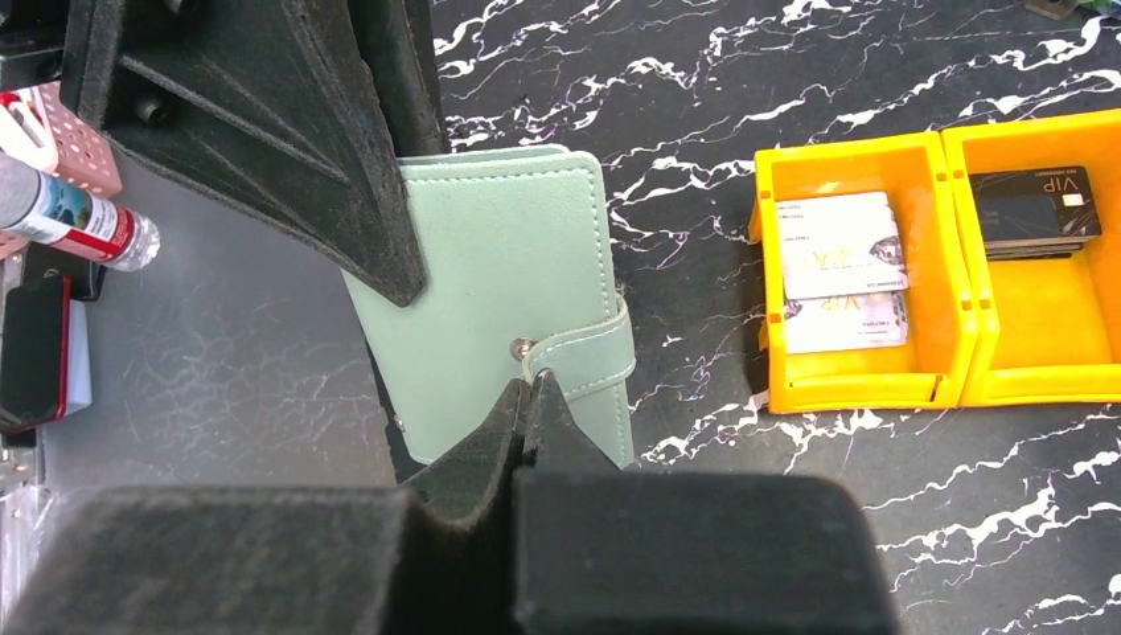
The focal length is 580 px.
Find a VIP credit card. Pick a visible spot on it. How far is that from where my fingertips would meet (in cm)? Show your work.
Where the fingertips would meet: at (531, 391), depth ≈ 14.9 cm
VIP credit card: at (1037, 211), depth ≈ 39.9 cm
Forward = object depth - fingertip depth = 39.9 - 14.9 = 25.0 cm
Right of the fingertips ≈ 34.3 cm
Down from the fingertips ≈ -9.7 cm
Distance = sqrt(forward^2 + right^2 + down^2) = sqrt(25.0^2 + 34.3^2 + (-9.7)^2) = 43.5 cm
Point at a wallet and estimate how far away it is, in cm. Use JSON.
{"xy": [516, 314], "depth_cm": 15.2}
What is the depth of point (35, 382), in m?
0.57
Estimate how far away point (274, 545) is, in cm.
3.1
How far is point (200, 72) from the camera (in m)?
0.12
